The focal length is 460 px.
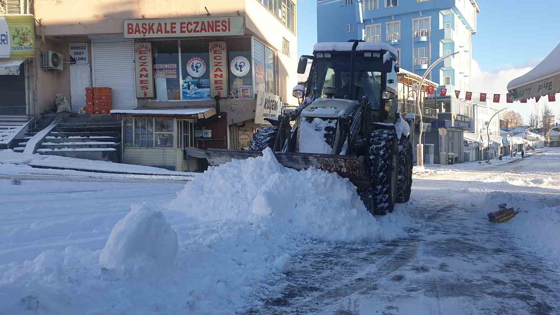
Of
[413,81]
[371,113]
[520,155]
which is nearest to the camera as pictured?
[371,113]

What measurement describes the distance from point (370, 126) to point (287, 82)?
18.2m

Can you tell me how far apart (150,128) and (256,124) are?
17.2 feet

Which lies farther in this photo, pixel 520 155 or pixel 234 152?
pixel 520 155

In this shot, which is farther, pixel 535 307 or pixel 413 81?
pixel 413 81

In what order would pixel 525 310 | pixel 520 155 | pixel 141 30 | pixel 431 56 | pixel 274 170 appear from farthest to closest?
pixel 520 155
pixel 431 56
pixel 141 30
pixel 274 170
pixel 525 310

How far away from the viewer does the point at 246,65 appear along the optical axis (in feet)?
69.3

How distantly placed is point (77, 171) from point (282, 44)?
13.7m

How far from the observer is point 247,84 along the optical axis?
21198mm

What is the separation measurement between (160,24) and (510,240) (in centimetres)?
1715

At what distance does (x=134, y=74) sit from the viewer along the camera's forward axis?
833 inches

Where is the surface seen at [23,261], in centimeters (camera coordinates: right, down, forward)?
(-249, 101, 450)

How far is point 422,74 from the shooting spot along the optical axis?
154 feet

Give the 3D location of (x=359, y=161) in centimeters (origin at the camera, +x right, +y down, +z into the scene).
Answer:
(115, 6, 659)

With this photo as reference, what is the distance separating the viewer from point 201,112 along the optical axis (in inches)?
764

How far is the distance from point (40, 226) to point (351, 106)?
201 inches

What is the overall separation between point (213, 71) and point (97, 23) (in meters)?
5.44

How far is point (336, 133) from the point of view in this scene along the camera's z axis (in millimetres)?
7395

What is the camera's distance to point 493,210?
9.46m

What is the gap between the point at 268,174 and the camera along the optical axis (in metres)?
6.77

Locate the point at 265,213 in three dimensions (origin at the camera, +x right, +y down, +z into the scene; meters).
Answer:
(-0.20, 0.77, 6.29)

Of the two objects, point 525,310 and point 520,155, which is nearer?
point 525,310

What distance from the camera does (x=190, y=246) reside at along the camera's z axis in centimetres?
497
